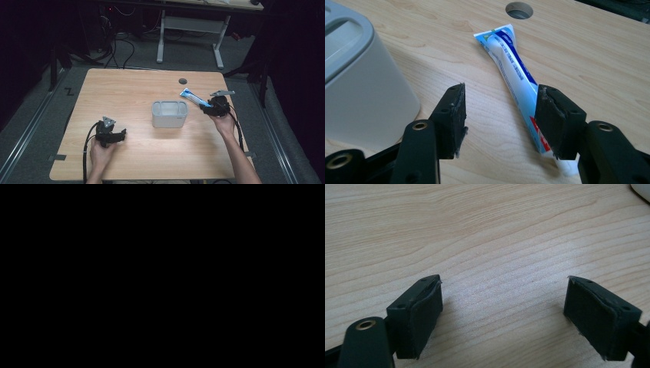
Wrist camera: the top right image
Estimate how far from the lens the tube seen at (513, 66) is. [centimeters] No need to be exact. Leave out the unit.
19
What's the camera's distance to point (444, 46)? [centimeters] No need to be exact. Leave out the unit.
25
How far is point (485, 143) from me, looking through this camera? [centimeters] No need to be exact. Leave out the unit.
18
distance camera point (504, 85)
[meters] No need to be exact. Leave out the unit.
0.22
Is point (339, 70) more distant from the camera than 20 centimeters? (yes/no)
no
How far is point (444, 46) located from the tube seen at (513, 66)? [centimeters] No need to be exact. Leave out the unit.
12
